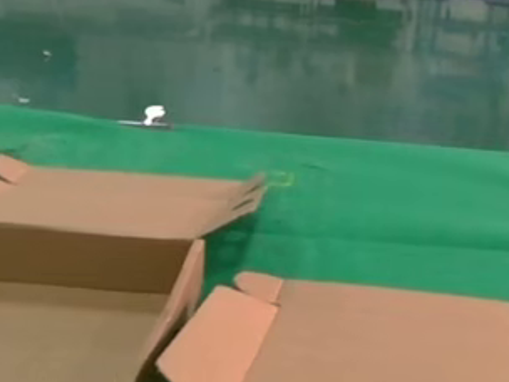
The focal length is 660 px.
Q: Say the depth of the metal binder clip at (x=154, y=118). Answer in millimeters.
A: 917 mm
